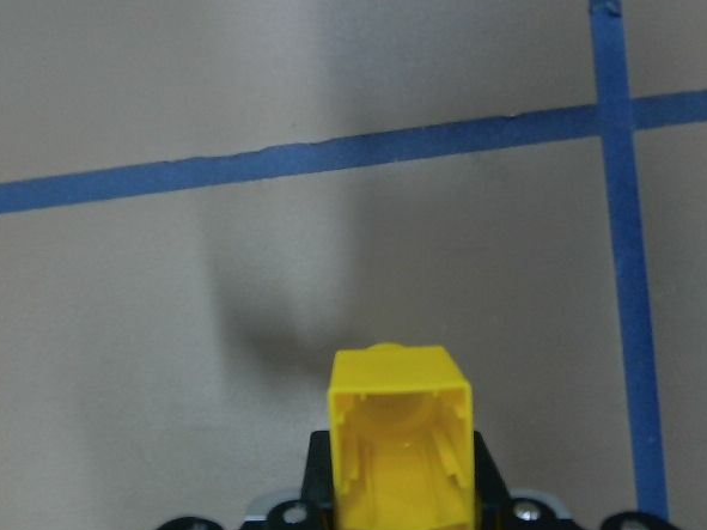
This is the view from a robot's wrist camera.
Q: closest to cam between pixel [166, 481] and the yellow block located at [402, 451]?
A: yellow block located at [402, 451]
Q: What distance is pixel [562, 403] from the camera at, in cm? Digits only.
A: 18.3
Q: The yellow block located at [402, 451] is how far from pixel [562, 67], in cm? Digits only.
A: 12.8
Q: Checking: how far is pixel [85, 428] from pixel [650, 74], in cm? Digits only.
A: 22.0
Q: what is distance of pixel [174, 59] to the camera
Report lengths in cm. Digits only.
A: 18.0
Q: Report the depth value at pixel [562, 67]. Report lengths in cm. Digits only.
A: 17.6
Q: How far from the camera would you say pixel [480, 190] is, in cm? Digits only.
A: 17.9
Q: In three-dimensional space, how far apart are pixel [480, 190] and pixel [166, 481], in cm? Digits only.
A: 14.4
